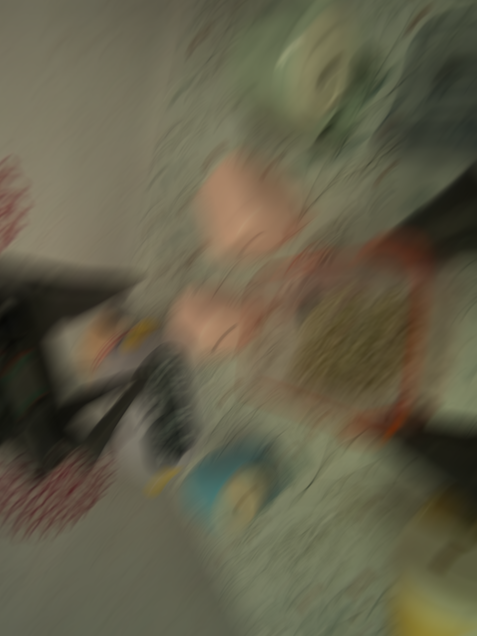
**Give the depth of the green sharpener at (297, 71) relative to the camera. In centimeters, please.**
roughly 16.9 centimeters

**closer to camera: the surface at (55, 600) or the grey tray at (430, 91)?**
the grey tray at (430, 91)

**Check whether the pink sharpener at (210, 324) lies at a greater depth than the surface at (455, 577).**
yep

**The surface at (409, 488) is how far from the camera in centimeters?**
roughly 20.2 centimeters

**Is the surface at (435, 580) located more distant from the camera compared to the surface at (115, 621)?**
nope

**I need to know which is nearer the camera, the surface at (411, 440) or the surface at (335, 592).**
the surface at (411, 440)

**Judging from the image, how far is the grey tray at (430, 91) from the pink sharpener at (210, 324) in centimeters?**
roughly 22.0 centimeters

